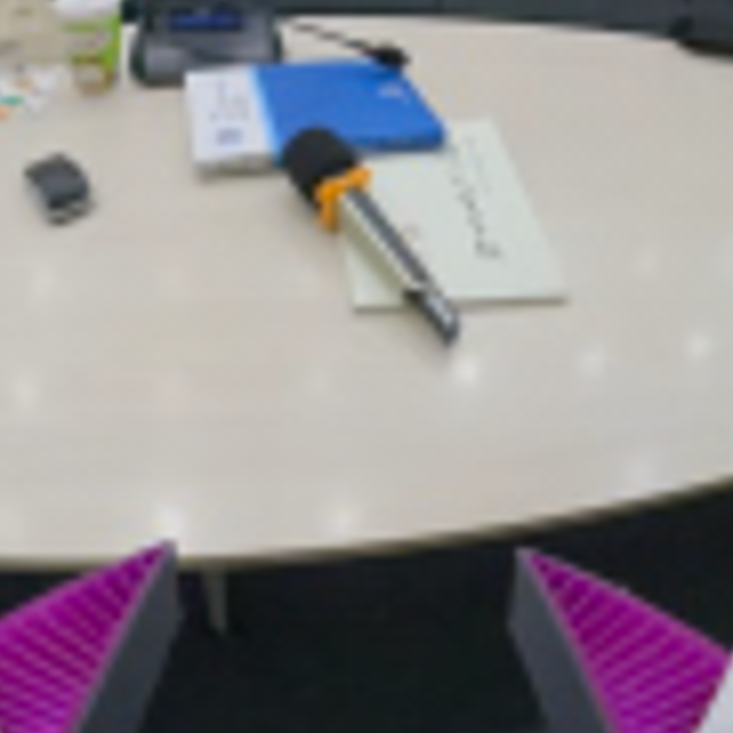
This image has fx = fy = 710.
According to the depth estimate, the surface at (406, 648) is 121.6 cm from the camera.
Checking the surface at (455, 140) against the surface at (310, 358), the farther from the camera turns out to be the surface at (455, 140).
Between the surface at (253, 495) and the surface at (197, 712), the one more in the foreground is the surface at (253, 495).
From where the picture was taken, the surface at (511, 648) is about 122.8 cm away.
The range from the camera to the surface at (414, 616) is 125.5 cm.
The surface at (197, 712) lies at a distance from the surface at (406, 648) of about 39.2 cm.
